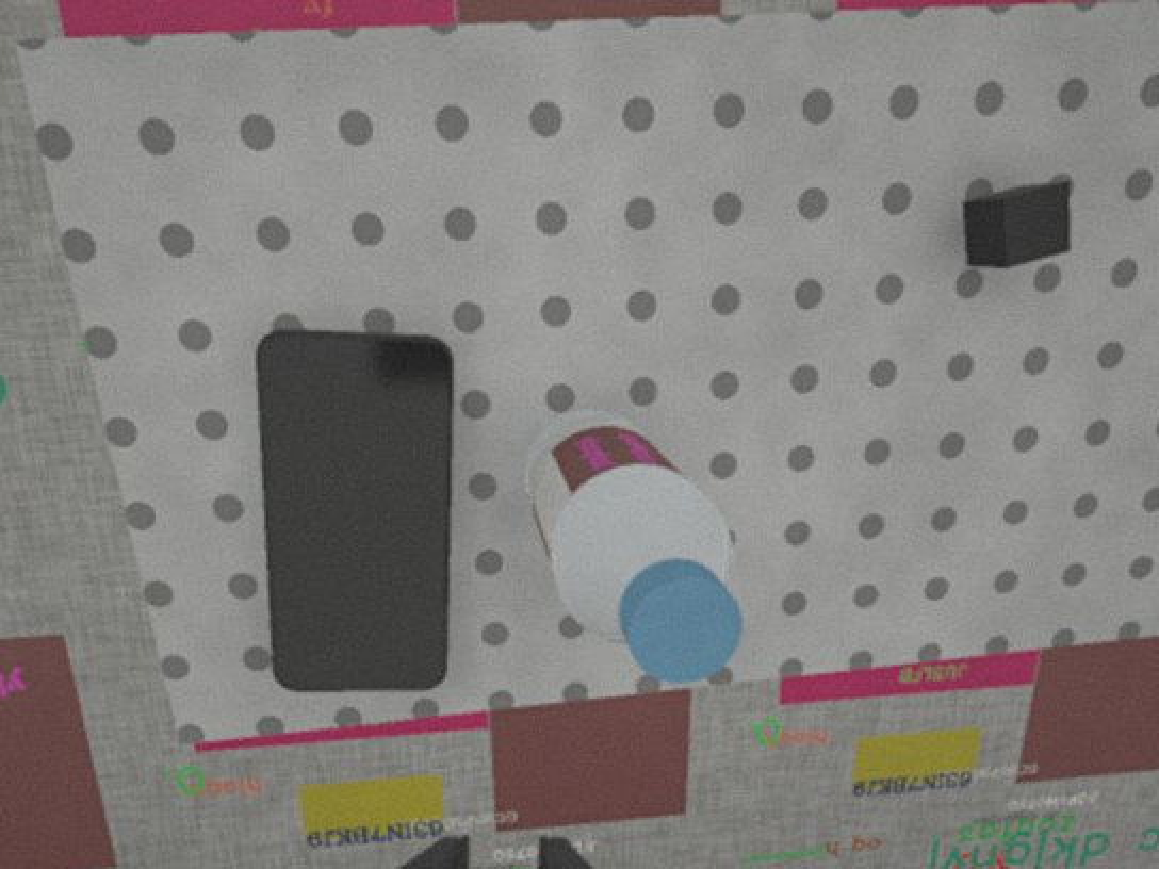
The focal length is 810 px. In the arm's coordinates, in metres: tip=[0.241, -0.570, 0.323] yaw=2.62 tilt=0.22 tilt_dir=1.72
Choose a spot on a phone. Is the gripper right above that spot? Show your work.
Phone: at (356, 507)
Spot straight below the gripper: (467, 456)
Gap right in the picture ≈ -0.046 m
Gap up in the picture ≈ -0.017 m
Picture right, in the arm's axes = (cos(yaw), sin(yaw)) = (cos(2.62), sin(2.62)) = (-0.867, 0.498)
Picture up, in the arm's axes = (-sin(yaw), cos(yaw)) = (-0.498, -0.867)
Move = gap right · picture right + gap up · picture up = -0.046 · (-0.867, 0.498) + (-0.017) · (-0.498, -0.867) = (0.048, -0.008) m
Goal = tip + move = (0.241, -0.570) + (0.048, -0.008) = (0.289, -0.578) m
Distance to move = √(0.048² + (-0.008)²) = 0.049 m
Lined up (within 0.02 m)? 0.049 ≥ 0.02, so no
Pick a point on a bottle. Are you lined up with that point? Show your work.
Bottle: at (633, 546)
Spot straight below the gripper: (467, 456)
Gap right in the picture ≈ 0.042 m
Gap up in the picture ≈ 0.005 m, ignoring height (the point only appears below the landing spot because of the viewpoint)
Picture right, in the arm's axes = (cos(yaw), sin(yaw)) = (cos(2.62), sin(2.62)) = (-0.867, 0.498)
Picture up, in the arm's axes = (-sin(yaw), cos(yaw)) = (-0.498, -0.867)
Move = gap right · picture right + gap up · picture up = 0.042 · (-0.867, 0.498) + 0.005 · (-0.498, -0.867) = (-0.039, 0.017) m
Goal = tip + move = (0.241, -0.570) + (-0.039, 0.017) = (0.202, -0.553) m
Distance to move = √((-0.039)² + 0.017²) = 0.043 m
Lined up (within 0.02 m)? 0.043 ≥ 0.02, so no
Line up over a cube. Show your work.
Cube: at (1017, 224)
Spot straight below the gripper: (467, 456)
Gap right in the picture ≈ 0.211 m
Gap up in the picture ≈ 0.090 m
Picture right, in the arm's axes = (cos(yaw), sin(yaw)) = (cos(2.62), sin(2.62)) = (-0.867, 0.498)
Picture up, in the arm's axes = (-sin(yaw), cos(yaw)) = (-0.498, -0.867)
Move = gap right · picture right + gap up · picture up = 0.211 · (-0.867, 0.498) + 0.090 · (-0.498, -0.867) = (-0.228, 0.027) m
Goal = tip + move = (0.241, -0.570) + (-0.228, 0.027) = (0.013, -0.543) m
Distance to move = √((-0.228)² + 0.027²) = 0.230 m
Already lined up (within 0.02 m)? 0.230 ≥ 0.02, so no
